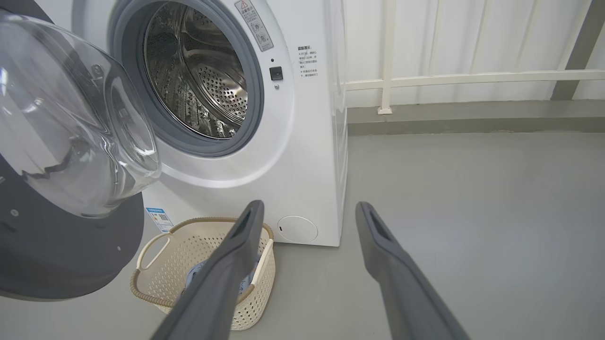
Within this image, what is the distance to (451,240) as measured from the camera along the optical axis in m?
0.58

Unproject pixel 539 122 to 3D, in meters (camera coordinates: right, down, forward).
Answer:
(0.994, -0.196, 0.932)

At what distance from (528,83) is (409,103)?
512 mm

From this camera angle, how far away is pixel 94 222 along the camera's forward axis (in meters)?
0.30

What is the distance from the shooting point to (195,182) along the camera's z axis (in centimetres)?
57.6

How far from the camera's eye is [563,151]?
0.81m

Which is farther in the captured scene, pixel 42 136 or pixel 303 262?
pixel 303 262

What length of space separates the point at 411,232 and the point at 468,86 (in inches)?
34.51

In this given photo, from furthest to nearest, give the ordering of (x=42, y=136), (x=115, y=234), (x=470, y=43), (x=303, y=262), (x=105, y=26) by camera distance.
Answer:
(x=470, y=43) > (x=303, y=262) > (x=105, y=26) > (x=115, y=234) > (x=42, y=136)

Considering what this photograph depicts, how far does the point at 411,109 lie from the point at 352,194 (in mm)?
641

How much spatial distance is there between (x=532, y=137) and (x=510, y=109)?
16.3 cm

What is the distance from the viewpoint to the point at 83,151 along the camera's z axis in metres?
0.27

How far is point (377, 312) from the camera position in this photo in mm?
461

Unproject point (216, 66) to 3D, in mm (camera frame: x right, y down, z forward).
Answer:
(-244, -294, 667)

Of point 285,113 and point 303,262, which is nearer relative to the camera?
point 285,113

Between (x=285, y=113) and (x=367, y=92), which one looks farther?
(x=367, y=92)

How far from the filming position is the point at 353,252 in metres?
0.59

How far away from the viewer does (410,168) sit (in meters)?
0.86

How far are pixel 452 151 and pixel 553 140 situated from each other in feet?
1.32

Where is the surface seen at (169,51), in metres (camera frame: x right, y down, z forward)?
(-0.317, -0.284, 0.554)

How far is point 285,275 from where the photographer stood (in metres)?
0.56

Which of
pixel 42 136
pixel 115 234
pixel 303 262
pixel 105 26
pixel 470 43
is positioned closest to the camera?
pixel 42 136

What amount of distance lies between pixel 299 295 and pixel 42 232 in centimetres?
44.6
